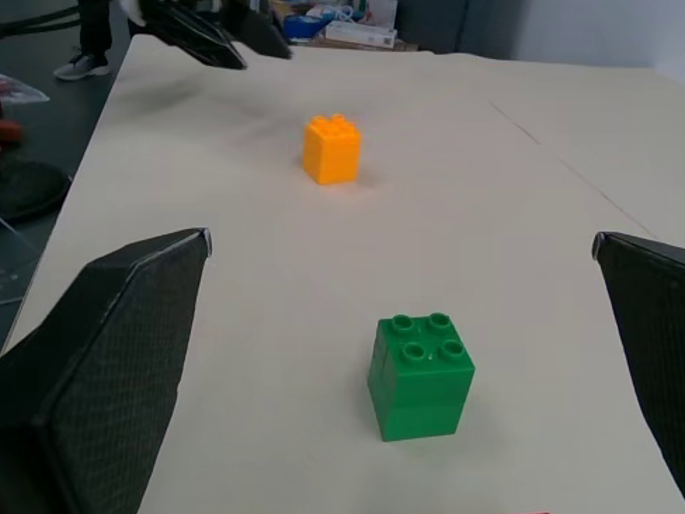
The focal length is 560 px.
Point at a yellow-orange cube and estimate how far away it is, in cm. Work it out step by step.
Location: (330, 156)
Opposite edges: (303, 147), (360, 152)
Apparent size = sqrt((360 - 303)^2 + (152 - 147)^2) = 57 px
Physical size: about 3.5 cm
Depth = focal length * physical size / apparent size = 560 * 3.5 / 57 = 34.4 cm
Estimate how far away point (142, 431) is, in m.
0.068
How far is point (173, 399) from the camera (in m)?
0.078
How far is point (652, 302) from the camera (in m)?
0.077
